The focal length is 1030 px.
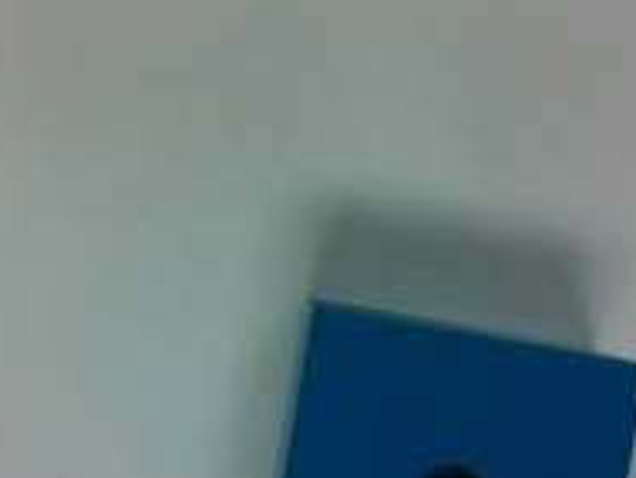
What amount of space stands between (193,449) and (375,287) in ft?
0.18

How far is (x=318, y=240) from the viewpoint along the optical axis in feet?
0.78

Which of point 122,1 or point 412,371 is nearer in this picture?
point 412,371

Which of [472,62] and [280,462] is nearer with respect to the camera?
[280,462]

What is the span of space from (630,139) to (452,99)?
42mm

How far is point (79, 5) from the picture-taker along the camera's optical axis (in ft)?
0.77

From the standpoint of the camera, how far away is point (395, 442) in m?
0.21

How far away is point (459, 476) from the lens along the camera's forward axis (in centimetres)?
21.9

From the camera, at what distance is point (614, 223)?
0.800ft

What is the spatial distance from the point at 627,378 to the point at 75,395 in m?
0.12

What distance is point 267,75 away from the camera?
0.783ft

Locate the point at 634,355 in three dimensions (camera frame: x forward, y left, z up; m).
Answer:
(0.244, -0.073, -0.027)

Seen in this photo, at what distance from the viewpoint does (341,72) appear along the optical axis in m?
0.24

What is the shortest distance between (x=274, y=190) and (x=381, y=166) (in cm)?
2.5

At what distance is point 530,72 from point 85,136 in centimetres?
10.3

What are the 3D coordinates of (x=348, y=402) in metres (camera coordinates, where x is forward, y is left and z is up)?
(0.208, -0.006, -0.033)

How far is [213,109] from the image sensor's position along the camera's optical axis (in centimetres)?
23.8

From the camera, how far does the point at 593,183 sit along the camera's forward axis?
0.24 m

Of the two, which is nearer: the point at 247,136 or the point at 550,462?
the point at 550,462

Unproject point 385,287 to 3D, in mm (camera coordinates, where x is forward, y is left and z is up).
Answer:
(240, -16, -11)

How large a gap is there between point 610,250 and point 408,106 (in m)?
0.06
